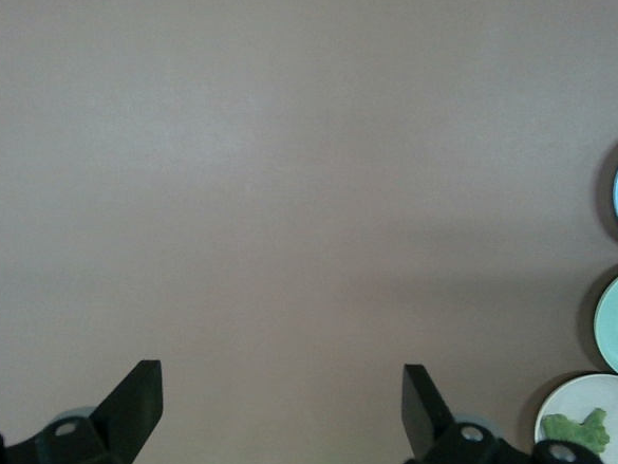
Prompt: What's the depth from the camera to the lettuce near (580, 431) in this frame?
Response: 64.6cm

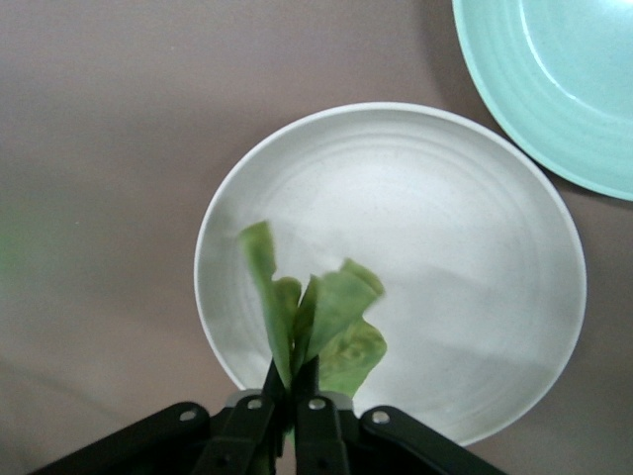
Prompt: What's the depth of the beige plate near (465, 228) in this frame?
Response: 19.3cm

